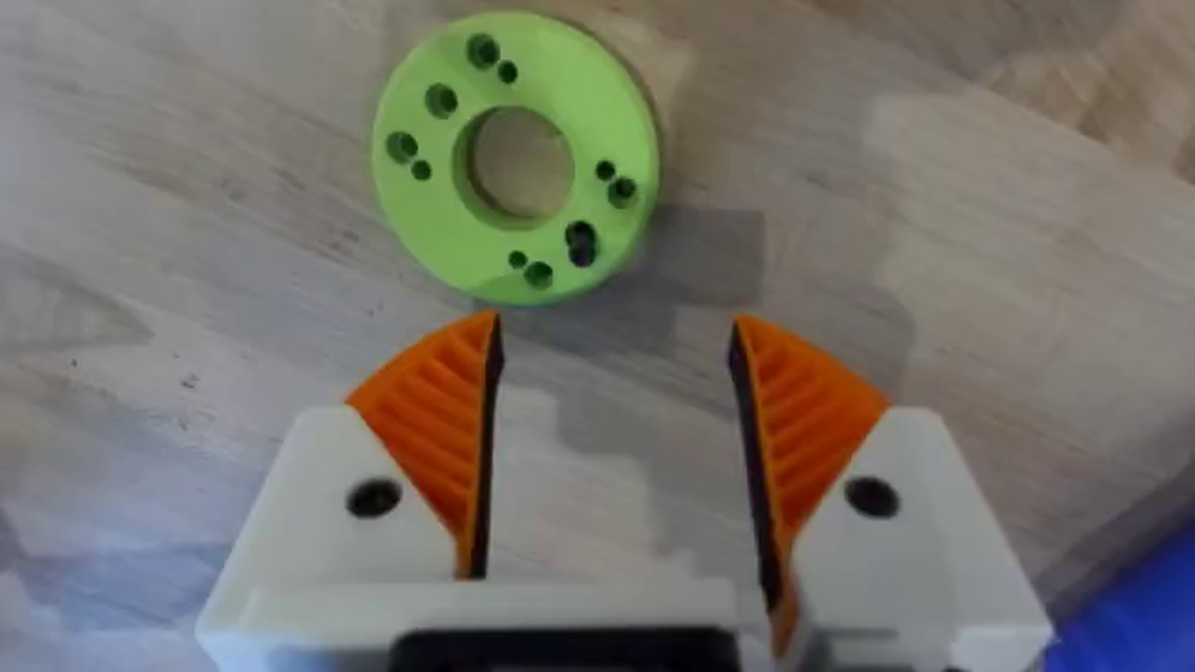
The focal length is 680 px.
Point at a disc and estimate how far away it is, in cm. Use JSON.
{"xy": [607, 112], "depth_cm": 20.8}
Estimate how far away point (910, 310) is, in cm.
24.5
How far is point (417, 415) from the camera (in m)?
0.137
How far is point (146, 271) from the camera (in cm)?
25.7
